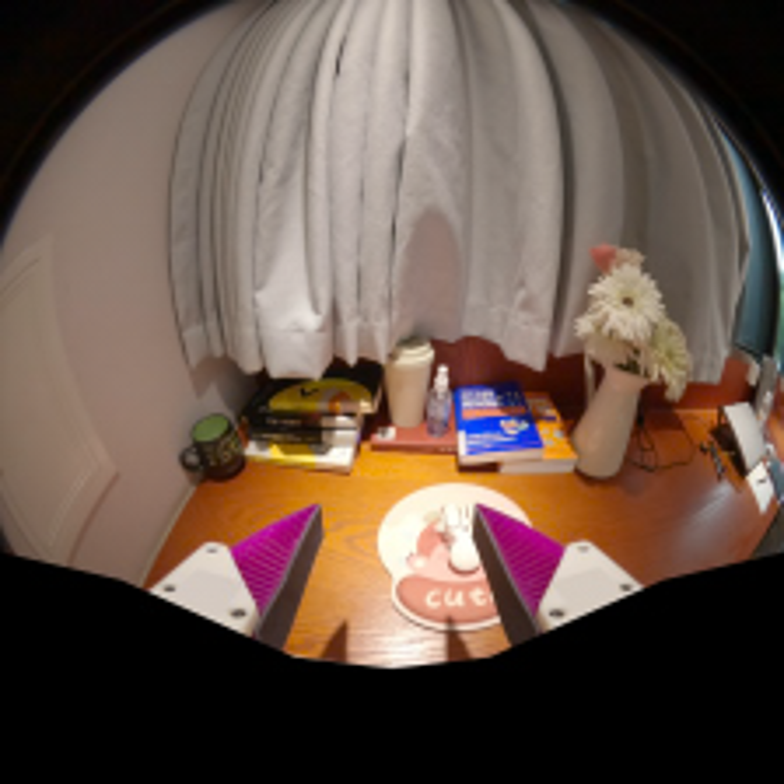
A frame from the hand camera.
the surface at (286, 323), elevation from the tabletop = 26.9 cm
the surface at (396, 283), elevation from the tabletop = 30.3 cm
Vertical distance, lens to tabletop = 39.5 cm
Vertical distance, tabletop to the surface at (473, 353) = 12.7 cm
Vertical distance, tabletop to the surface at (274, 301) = 29.8 cm
